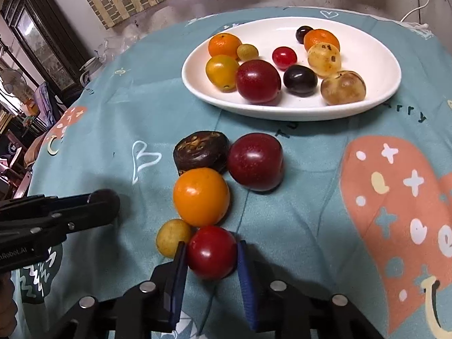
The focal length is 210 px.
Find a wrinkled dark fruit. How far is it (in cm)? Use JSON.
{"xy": [201, 151], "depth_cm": 14.8}
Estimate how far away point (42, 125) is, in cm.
135.0
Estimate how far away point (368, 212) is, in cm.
10.6
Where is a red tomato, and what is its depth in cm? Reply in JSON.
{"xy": [211, 252], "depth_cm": 11.0}
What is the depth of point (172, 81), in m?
0.26
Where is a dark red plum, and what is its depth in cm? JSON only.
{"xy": [255, 161], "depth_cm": 12.2}
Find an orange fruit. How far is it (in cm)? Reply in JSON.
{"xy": [201, 196], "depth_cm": 12.4}
